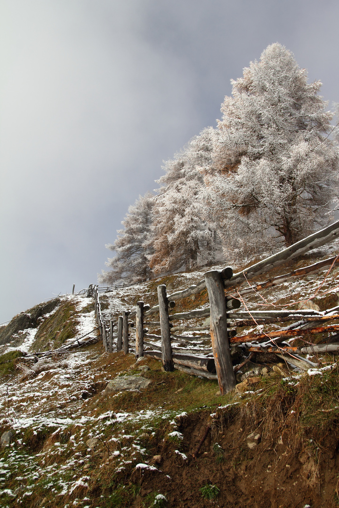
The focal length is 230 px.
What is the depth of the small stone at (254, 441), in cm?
239.1
